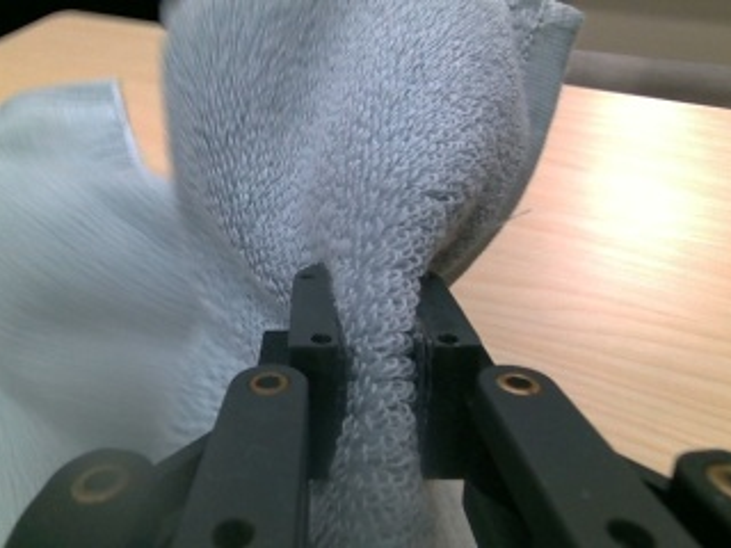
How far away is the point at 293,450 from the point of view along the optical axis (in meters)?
0.056

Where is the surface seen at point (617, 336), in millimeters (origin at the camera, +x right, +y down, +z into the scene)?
(122, 31, 254)

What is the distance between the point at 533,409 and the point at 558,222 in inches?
10.50

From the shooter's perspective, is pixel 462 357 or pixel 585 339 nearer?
pixel 462 357

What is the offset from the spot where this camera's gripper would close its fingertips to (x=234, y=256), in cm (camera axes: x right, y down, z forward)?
(-3.0, -1.1, 0.6)

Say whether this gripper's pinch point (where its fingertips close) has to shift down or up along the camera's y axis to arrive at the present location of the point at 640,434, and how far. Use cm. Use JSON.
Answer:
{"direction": "down", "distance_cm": 6.2}

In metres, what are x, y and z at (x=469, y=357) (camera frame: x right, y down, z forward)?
(0.016, 0.013, 0.078)

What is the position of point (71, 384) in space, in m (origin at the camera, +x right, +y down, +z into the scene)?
(-0.141, 0.053, 0.226)

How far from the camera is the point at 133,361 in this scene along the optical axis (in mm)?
234

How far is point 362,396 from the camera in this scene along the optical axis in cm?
8.5

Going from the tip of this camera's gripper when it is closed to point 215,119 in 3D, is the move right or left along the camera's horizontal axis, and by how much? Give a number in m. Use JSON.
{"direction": "left", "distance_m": 0.033}

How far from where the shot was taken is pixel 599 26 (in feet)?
4.321

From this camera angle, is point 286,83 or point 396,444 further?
point 286,83

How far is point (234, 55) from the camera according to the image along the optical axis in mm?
110

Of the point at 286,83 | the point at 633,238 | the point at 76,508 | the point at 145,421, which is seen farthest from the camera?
the point at 633,238

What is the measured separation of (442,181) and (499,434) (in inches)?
1.89

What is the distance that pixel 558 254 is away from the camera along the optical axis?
0.961ft

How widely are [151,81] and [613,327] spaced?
454mm

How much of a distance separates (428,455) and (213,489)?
41 millimetres

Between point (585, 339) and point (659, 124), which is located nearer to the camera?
point (585, 339)

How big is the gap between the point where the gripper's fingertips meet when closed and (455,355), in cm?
3.9

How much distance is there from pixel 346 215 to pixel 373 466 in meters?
0.046

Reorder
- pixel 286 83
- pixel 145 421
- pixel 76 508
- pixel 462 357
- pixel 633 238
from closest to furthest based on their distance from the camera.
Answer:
pixel 76 508
pixel 462 357
pixel 286 83
pixel 145 421
pixel 633 238

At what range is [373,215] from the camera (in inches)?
3.73

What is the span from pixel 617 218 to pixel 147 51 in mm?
491

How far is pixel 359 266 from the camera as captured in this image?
9.4cm

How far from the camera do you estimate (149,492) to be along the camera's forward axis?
0.053m
